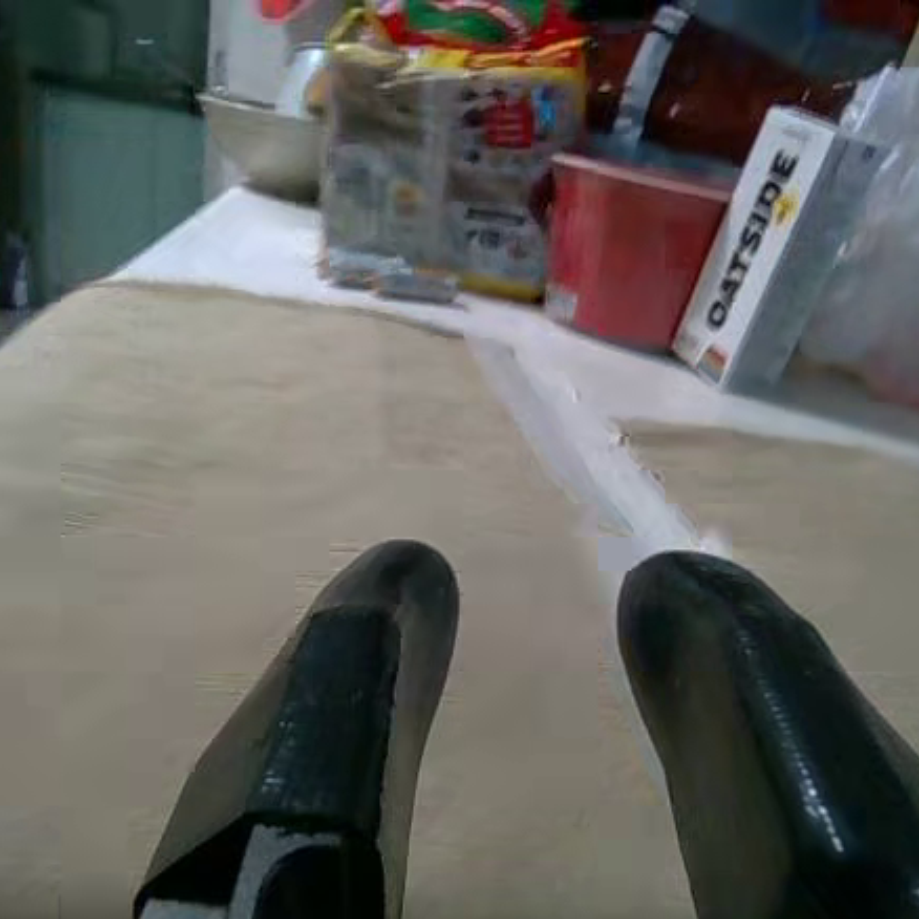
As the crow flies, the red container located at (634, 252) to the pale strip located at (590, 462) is 0.182 metres.
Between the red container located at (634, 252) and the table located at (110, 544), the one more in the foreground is the table.
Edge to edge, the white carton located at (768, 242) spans 0.053 metres.
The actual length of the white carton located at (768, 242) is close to 0.119 metres.
